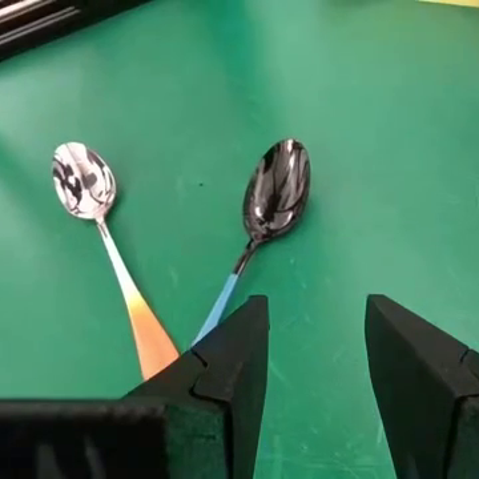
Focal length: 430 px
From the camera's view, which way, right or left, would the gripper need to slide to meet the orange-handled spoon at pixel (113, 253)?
left

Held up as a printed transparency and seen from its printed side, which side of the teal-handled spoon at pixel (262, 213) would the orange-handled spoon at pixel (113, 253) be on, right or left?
left

